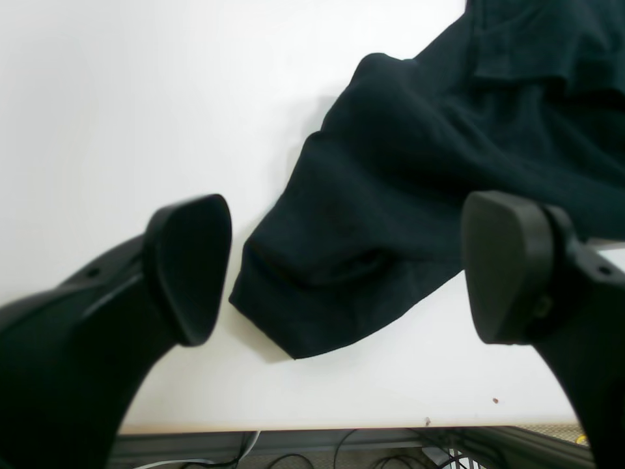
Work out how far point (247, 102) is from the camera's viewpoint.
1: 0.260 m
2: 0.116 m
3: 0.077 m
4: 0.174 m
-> 1
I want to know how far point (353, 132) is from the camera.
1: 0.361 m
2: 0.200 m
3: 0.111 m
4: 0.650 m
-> 2
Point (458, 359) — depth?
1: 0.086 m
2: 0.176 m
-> 2
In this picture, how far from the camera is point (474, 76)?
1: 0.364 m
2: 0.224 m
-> 2
